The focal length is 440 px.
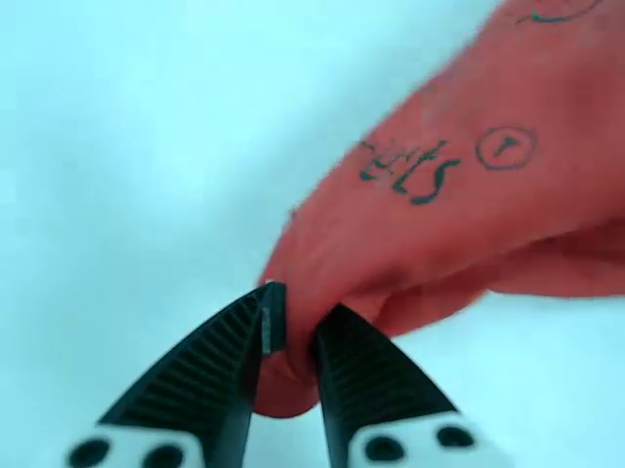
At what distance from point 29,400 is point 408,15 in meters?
0.293

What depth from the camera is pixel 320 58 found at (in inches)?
7.80

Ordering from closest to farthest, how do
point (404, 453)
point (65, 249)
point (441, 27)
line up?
point (404, 453) → point (441, 27) → point (65, 249)

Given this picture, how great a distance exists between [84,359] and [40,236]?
0.073 meters

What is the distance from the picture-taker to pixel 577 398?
0.193m

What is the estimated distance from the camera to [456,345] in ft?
0.662

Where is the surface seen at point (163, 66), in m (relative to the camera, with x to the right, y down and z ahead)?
(-0.072, -0.082, 0.216)

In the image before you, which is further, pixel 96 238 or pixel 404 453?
pixel 96 238

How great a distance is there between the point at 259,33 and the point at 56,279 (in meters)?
0.172

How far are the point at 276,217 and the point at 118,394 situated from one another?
13.8 cm

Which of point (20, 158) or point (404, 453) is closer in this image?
point (404, 453)

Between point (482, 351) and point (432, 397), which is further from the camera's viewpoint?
point (482, 351)

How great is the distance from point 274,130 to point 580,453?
0.663ft

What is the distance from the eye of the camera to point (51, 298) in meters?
0.249

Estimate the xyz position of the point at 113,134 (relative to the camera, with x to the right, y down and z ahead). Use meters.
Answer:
(-0.102, -0.052, 0.227)

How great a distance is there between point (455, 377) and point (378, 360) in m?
0.121

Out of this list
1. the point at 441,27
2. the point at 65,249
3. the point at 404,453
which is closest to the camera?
the point at 404,453

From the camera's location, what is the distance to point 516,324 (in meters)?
0.194

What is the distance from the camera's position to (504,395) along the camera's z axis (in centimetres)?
20.0

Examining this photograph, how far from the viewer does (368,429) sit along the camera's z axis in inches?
3.01

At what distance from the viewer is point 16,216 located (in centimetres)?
24.7

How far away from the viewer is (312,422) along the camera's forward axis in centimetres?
22.4

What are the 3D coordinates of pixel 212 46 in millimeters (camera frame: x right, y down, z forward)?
(-47, -89, 209)
